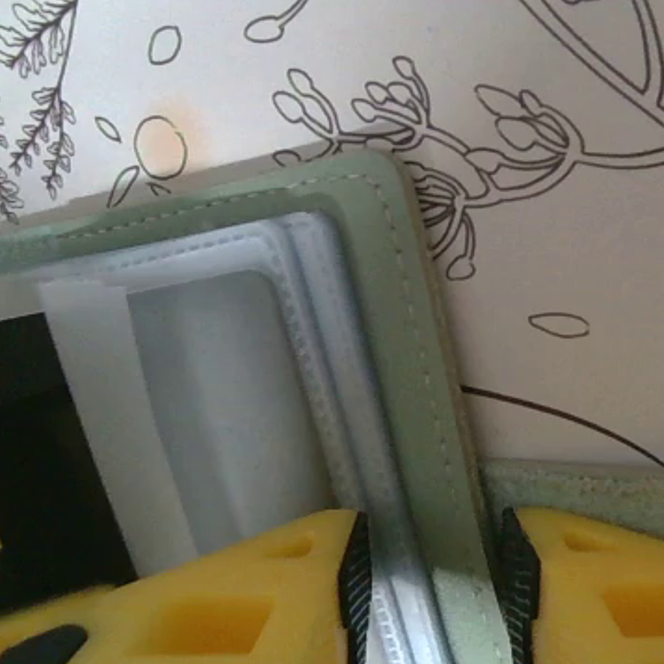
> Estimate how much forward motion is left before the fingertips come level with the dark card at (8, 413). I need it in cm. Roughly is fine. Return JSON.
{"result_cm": 2}
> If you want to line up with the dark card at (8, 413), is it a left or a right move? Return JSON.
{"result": "left"}
